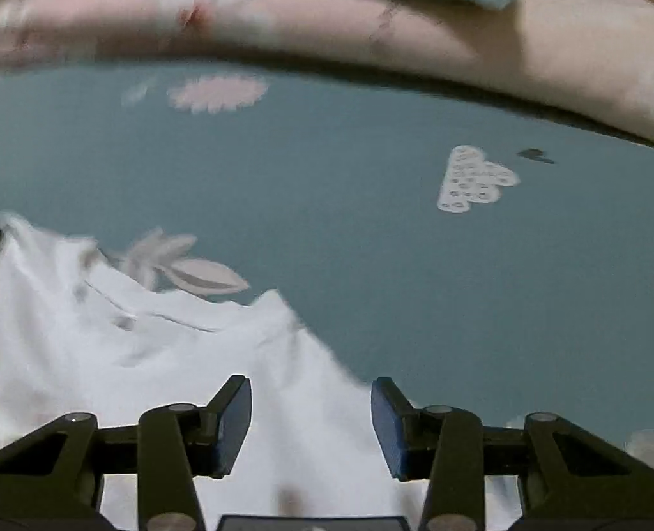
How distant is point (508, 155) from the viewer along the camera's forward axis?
0.476m

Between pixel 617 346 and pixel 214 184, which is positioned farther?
pixel 214 184

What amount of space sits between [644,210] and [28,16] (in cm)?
127.7

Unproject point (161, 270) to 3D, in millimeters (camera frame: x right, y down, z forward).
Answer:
(-123, 4, 338)

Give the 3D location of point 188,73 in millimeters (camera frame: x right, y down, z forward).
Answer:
(-226, -320, 718)

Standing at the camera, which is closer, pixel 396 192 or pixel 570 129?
pixel 396 192

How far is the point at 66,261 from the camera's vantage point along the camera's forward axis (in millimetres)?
337

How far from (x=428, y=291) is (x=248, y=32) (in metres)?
0.560

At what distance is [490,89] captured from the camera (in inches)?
23.46

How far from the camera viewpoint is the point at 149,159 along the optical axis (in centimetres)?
48.2

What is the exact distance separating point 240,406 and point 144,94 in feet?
2.182

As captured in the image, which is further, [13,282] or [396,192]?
[396,192]

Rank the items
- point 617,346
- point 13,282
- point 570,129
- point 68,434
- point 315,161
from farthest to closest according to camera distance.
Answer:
point 570,129 > point 315,161 > point 13,282 > point 617,346 > point 68,434

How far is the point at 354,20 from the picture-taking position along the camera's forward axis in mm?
605

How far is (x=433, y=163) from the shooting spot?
45.8cm

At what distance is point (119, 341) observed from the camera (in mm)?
279

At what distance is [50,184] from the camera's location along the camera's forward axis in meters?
0.451

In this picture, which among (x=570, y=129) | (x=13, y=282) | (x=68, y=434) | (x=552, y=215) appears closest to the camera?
(x=68, y=434)

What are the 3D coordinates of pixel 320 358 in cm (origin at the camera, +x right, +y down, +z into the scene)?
(-0.4, 5.3, 26.5)

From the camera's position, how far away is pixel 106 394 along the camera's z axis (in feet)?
0.810

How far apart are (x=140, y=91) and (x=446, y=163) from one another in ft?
1.592

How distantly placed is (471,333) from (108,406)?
0.733 feet

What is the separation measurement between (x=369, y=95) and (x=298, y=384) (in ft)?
1.546
